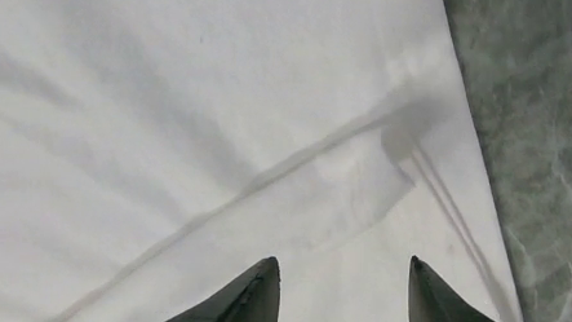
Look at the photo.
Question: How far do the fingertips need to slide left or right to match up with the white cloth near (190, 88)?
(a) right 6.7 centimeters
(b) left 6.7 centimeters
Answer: b

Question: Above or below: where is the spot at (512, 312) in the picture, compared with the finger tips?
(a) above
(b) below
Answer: b

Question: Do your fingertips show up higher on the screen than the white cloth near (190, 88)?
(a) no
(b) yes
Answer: a

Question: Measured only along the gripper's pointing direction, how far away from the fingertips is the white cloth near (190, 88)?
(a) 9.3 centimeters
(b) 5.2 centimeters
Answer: a

